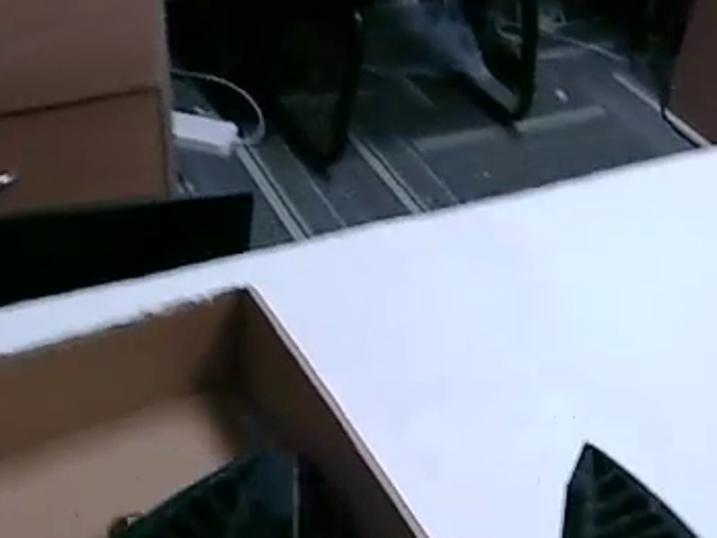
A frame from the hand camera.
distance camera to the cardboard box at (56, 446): 35.2 cm
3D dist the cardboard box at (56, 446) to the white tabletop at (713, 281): 31.4 cm
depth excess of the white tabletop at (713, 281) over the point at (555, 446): 8.2 cm
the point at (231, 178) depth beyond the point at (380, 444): 95.1 cm
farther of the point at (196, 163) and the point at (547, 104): the point at (547, 104)
